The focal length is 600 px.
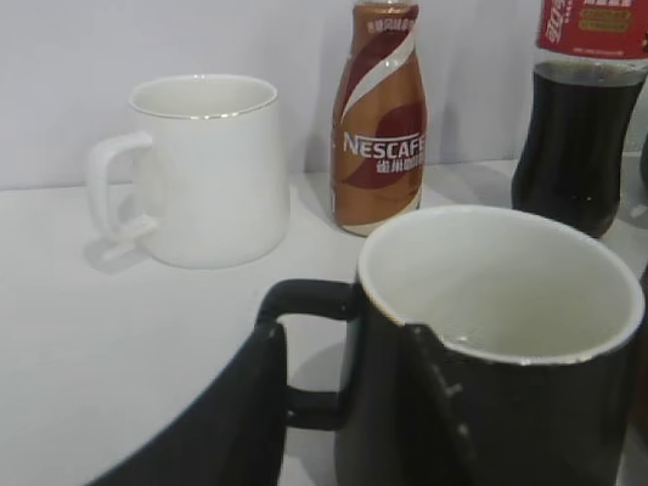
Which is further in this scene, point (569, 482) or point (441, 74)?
point (441, 74)

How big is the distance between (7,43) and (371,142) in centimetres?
23.8

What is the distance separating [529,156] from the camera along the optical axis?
0.346 metres

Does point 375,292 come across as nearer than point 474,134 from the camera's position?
Yes

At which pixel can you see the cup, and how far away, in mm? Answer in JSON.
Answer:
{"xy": [545, 410], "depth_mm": 144}

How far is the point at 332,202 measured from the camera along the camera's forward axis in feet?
1.201

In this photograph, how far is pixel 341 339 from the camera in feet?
0.905

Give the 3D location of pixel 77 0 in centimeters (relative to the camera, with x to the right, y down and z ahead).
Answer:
(-15.3, -15.0, 36.6)

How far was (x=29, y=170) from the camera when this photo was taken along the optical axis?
414 mm

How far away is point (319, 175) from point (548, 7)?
0.197 metres

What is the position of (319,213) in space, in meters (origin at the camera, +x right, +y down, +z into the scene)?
(-0.003, -0.019, 0.387)

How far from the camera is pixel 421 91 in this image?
13.12 inches

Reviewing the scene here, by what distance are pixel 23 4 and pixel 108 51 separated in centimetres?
5.4

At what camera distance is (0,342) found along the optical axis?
275 millimetres

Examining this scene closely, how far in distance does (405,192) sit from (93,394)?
19.5 cm

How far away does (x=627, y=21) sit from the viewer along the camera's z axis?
28.5 cm

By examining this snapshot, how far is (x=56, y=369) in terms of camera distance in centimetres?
26.0

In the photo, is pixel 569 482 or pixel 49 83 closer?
pixel 569 482
